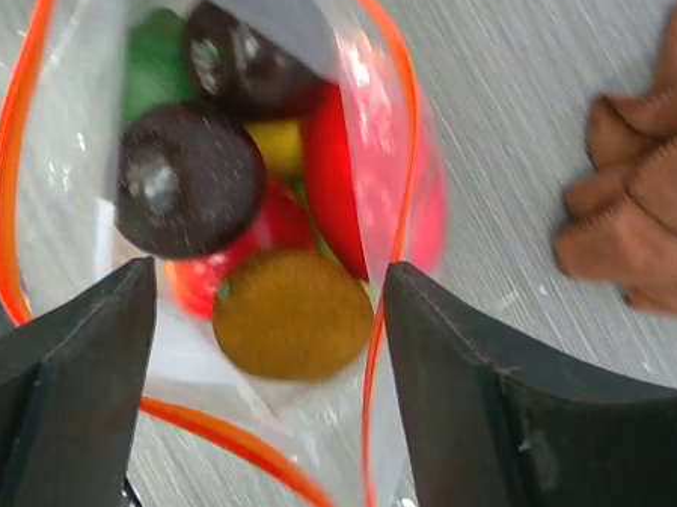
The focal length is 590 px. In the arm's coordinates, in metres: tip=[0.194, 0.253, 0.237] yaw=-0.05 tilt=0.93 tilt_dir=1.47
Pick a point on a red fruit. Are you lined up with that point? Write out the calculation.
Red fruit: at (279, 227)
Going straight down, the gripper lands at: (257, 258)
Offset right in the image ≈ 0.010 m
Offset up in the image ≈ 0.013 m
Image right, in the arm's axes = (cos(yaw), sin(yaw)) = (cos(-0.05), sin(-0.05)) = (0.999, -0.050)
Image up, in the arm's axes = (-sin(yaw), cos(yaw)) = (0.050, 0.999)
Move = offset right * image right + offset up * image up = 0.010 * (0.999, -0.050) + 0.013 * (0.050, 0.999) = (0.011, 0.012) m
Goal = tip + move = (0.194, 0.253) + (0.011, 0.012) = (0.205, 0.265) m
Length of the move = sqrt(0.011^2 + 0.012^2) = 0.016 m
Lined up (within 0.02 m)? 0.016 < 0.02, so yes
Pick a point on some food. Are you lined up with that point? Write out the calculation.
Food: at (192, 166)
Going straight down, the gripper lands at: (257, 258)
Offset right in the image ≈ -0.024 m
Offset up in the image ≈ 0.034 m
Image right, in the arm's axes = (cos(yaw), sin(yaw)) = (cos(-0.05), sin(-0.05)) = (0.999, -0.050)
Image up, in the arm's axes = (-sin(yaw), cos(yaw)) = (0.050, 0.999)
Move = offset right * image right + offset up * image up = -0.024 * (0.999, -0.050) + 0.034 * (0.050, 0.999) = (-0.022, 0.035) m
Goal = tip + move = (0.194, 0.253) + (-0.022, 0.035) = (0.172, 0.288) m
Length of the move = sqrt((-0.022)^2 + 0.035^2) = 0.041 m
Lined up (within 0.02 m)? 0.041 >= 0.02, so no
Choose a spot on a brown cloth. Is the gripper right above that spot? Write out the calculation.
Brown cloth: at (668, 219)
Going straight down, the gripper lands at: (257, 258)
Offset right in the image ≈ 0.246 m
Offset up in the image ≈ 0.017 m
Image right, in the arm's axes = (cos(yaw), sin(yaw)) = (cos(-0.05), sin(-0.05)) = (0.999, -0.050)
Image up, in the arm's axes = (-sin(yaw), cos(yaw)) = (0.050, 0.999)
Move = offset right * image right + offset up * image up = 0.246 * (0.999, -0.050) + 0.017 * (0.050, 0.999) = (0.247, 0.005) m
Goal = tip + move = (0.194, 0.253) + (0.247, 0.005) = (0.441, 0.258) m
Length of the move = sqrt(0.247^2 + 0.005^2) = 0.247 m
Lined up (within 0.02 m)? 0.247 >= 0.02, so no
